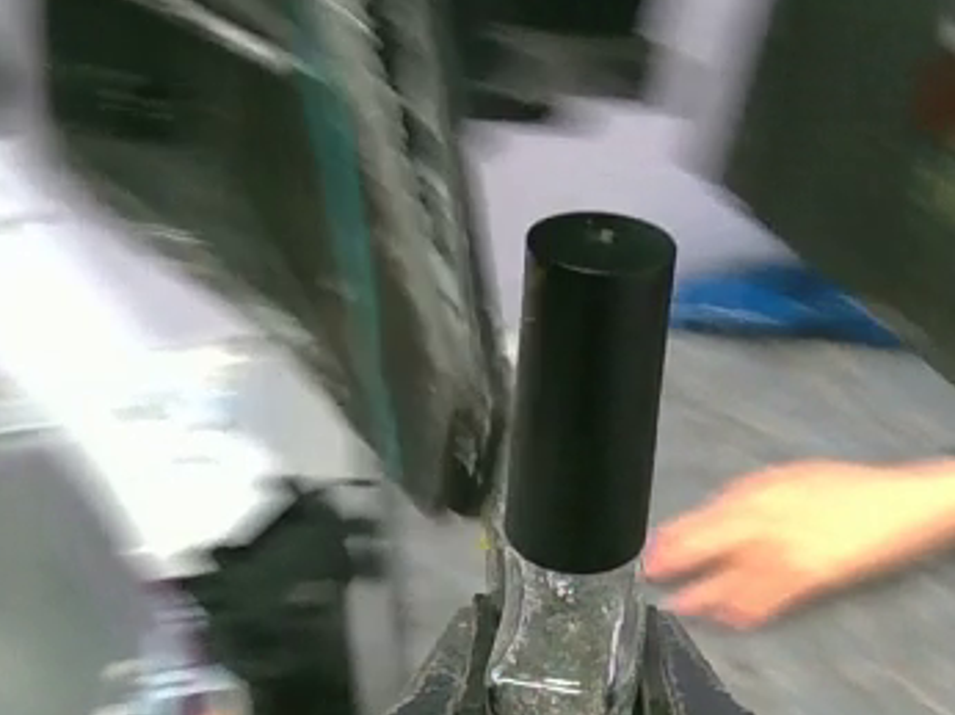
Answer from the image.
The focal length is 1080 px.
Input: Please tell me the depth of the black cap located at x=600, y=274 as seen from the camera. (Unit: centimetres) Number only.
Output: 10
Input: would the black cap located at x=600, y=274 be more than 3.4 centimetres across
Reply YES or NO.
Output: NO
